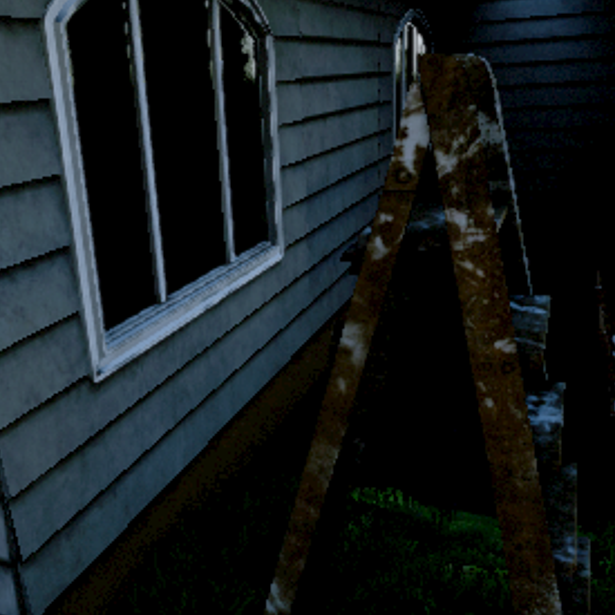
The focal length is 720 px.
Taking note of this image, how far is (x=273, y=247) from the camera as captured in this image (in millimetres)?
4300

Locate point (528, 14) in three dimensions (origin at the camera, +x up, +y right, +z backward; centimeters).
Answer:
(339, 252, -855)

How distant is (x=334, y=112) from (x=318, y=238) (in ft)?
3.13

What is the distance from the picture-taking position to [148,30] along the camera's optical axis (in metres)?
3.00

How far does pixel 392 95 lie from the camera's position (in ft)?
22.6

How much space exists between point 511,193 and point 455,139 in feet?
1.88

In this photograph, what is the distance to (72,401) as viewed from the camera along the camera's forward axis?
102 inches

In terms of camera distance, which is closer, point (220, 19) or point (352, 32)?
point (220, 19)

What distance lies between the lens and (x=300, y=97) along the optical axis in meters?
4.61

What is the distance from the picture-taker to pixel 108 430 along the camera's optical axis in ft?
9.28

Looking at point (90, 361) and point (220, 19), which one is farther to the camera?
point (220, 19)

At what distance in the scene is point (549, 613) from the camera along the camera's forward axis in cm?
206

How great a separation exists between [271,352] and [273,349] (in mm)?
40

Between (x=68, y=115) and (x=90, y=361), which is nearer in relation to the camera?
(x=68, y=115)

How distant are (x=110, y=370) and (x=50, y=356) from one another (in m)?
0.35

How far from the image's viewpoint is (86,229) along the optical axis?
2.57m

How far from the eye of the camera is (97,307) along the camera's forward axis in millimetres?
2663

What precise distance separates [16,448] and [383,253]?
1.38m

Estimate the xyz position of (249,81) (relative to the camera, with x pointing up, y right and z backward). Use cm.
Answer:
(126, -34, -399)

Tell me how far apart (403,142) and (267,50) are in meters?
2.43

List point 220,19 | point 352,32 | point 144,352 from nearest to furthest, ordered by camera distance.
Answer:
1. point 144,352
2. point 220,19
3. point 352,32

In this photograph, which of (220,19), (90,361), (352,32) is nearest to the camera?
(90,361)

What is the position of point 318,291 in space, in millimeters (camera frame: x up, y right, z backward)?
(115, 61, -5208)
